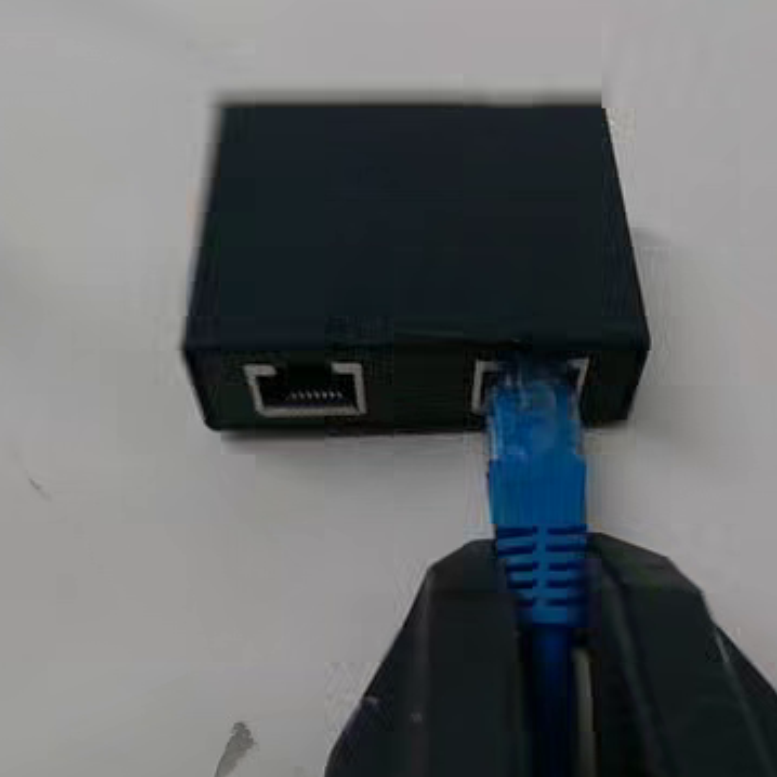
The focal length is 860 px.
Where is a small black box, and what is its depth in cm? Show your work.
Position in the image: (392, 249)
Endpoints: (197, 267), (632, 263)
Apparent span = √((632 − 197)² + (267 − 263)²) = 435 px
True span ≈ 5.7 cm
Distance from the camera = focal length × true span / apparent span = 860 × 5.7 / 435 = 11.3 cm
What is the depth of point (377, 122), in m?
0.126
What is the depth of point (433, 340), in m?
0.106
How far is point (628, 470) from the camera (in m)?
0.121
